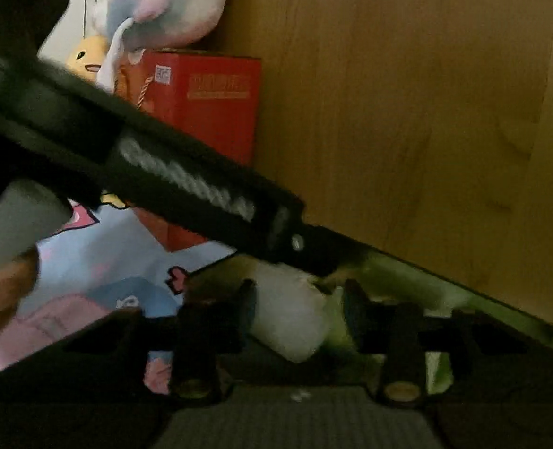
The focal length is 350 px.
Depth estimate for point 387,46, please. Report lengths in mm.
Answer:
245 mm.
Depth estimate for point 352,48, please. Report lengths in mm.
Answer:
263 mm.
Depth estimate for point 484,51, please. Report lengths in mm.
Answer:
200 mm.
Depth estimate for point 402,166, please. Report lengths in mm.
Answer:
270 mm.
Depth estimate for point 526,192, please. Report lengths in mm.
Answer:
210 mm.
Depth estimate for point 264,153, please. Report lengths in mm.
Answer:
343 mm.
